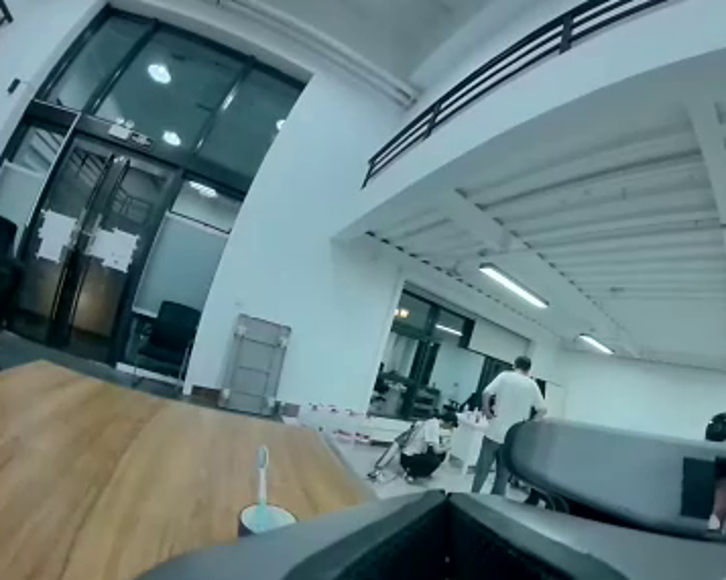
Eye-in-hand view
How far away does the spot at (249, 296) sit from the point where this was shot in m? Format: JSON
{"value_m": 3.74}
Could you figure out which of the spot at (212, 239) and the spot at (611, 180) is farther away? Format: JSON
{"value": "spot at (212, 239)"}
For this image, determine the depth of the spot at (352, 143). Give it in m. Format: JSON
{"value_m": 4.38}
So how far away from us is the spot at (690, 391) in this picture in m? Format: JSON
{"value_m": 3.11}
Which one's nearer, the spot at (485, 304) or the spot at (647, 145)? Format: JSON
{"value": "spot at (647, 145)"}
